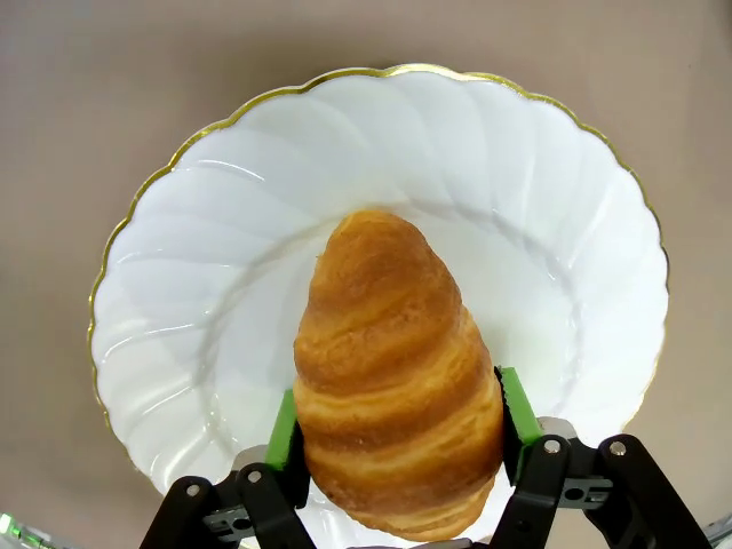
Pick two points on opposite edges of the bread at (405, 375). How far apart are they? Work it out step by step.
Real span: about 5.8 cm
Endpoints: (295, 375), (495, 375)
Apparent span = 495 - 295 = 200 px
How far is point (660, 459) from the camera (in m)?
0.221
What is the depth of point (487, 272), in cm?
13.0
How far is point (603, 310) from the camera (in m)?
0.139
